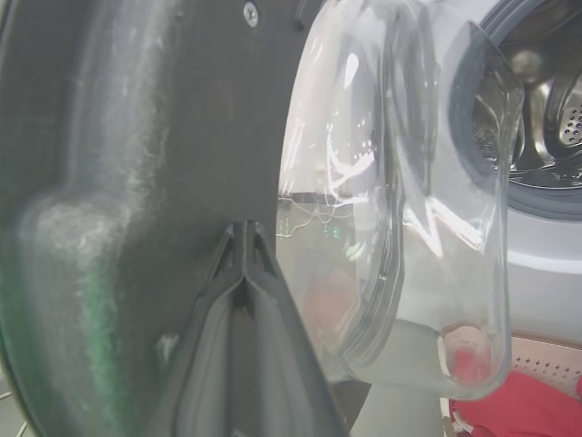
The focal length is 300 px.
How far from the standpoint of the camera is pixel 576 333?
0.522 meters

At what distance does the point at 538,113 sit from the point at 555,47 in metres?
0.141

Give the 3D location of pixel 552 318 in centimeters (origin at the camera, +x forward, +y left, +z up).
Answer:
(52.3, -43.3, -16.6)

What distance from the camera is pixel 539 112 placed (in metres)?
0.705

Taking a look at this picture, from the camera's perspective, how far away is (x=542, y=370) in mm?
497

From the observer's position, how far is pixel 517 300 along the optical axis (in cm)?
52.7

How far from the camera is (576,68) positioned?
62.5 centimetres

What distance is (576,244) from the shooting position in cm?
46.9

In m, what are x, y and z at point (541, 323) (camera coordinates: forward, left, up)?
(0.534, -0.423, -0.177)

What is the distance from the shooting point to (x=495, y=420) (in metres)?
0.432

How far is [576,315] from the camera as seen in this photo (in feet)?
1.659

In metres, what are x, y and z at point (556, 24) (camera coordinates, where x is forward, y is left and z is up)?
(0.597, -0.526, 0.384)

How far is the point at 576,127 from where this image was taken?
2.242ft
